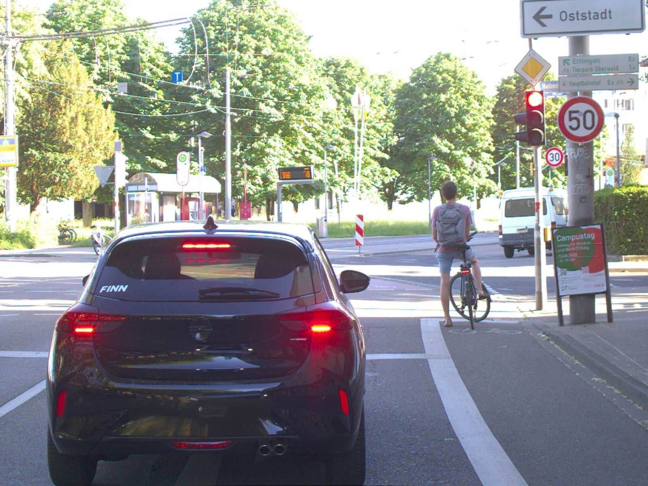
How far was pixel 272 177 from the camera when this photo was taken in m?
76.4

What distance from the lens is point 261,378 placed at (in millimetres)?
6929

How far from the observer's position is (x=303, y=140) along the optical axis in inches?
3120

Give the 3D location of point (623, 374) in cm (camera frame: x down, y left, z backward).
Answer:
(112, -258, -1202)

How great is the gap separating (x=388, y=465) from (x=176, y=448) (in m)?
1.85

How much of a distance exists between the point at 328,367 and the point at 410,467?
1.57 meters

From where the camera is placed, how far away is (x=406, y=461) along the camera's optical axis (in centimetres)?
850

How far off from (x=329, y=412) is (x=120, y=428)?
3.47 ft

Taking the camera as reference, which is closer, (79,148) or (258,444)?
(258,444)

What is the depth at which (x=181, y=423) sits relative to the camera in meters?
6.87

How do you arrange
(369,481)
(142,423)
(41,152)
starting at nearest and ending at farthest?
(142,423), (369,481), (41,152)

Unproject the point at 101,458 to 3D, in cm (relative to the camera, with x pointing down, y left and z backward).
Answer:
(108, 112, -698)

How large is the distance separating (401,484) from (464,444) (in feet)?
4.65

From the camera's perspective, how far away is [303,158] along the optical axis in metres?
77.9

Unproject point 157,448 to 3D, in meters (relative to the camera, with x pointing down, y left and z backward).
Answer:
(1.02, 0.83, -6.90)

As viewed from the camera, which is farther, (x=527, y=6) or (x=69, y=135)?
(x=69, y=135)

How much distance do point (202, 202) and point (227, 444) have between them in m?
56.9

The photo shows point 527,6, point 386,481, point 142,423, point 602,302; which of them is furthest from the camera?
point 602,302

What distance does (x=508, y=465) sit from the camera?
836 cm

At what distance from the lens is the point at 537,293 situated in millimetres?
25191

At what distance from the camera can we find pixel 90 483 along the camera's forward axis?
7.33 metres

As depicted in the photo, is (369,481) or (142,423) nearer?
(142,423)

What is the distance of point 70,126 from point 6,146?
7.09 metres
